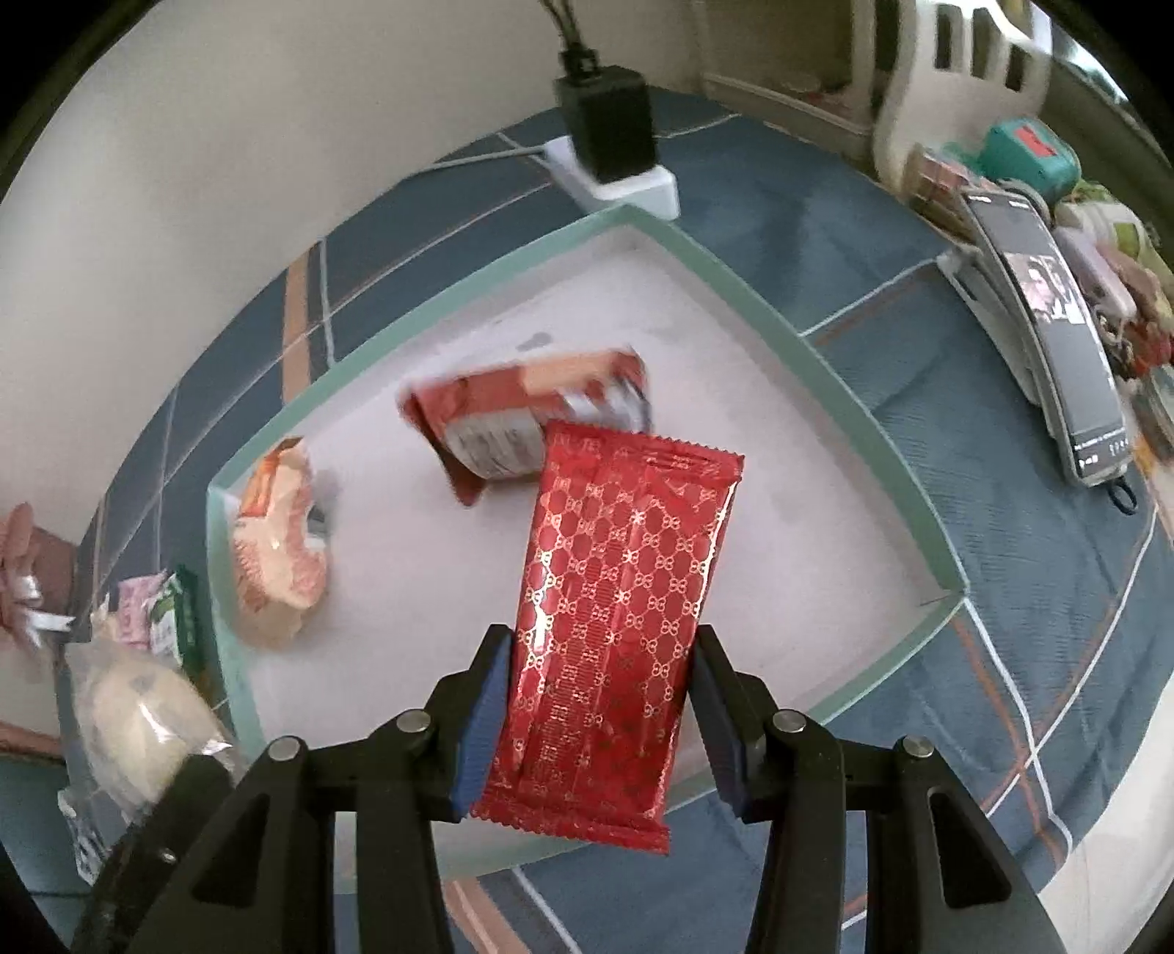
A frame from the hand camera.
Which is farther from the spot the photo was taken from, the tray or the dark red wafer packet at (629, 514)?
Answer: The tray is further away.
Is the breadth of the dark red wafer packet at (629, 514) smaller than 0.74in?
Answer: No
